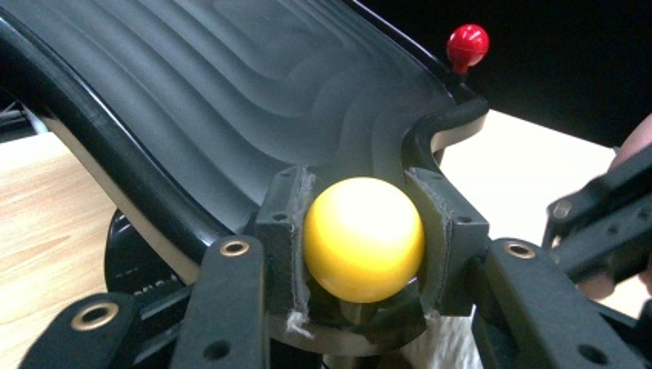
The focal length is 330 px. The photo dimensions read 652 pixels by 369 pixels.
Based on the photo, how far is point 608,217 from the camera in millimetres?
115

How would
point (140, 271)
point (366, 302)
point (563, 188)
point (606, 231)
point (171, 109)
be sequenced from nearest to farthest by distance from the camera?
point (366, 302)
point (606, 231)
point (171, 109)
point (140, 271)
point (563, 188)

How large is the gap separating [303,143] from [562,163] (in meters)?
0.385

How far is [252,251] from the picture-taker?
2.72 inches

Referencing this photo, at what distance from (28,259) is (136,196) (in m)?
0.217

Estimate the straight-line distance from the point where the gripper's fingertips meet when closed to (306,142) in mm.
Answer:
75

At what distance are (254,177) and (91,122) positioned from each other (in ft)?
0.205

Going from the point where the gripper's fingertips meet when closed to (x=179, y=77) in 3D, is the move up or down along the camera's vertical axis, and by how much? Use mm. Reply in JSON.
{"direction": "up", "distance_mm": 60}

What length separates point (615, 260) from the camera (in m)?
0.115

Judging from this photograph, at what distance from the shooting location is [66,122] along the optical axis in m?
0.108

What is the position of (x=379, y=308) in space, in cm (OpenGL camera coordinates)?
(1.5, -3.4, -9.1)

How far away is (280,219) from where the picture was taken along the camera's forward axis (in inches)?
3.01

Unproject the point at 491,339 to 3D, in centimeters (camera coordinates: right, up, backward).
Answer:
(3.3, -3.0, -6.5)

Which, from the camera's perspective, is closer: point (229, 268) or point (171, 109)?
point (229, 268)

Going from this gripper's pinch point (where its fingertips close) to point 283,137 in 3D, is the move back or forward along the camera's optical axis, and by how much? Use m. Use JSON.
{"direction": "forward", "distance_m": 0.062}

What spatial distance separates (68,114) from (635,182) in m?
0.191

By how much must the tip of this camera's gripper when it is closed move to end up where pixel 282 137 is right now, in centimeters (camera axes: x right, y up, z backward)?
(-3.3, 3.1, -6.2)

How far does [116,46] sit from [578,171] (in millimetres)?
474

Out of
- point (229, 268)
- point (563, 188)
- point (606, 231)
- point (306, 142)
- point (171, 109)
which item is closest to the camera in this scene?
point (229, 268)

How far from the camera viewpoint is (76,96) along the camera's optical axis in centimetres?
10.4

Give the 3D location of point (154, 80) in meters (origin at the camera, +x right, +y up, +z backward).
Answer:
(-0.079, 0.048, -0.154)

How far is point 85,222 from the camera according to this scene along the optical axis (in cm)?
26.8

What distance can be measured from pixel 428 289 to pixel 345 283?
0.022m

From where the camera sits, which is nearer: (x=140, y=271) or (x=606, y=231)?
(x=606, y=231)

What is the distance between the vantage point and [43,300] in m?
0.209

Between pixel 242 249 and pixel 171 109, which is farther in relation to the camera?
pixel 171 109

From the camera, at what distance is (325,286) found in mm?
85
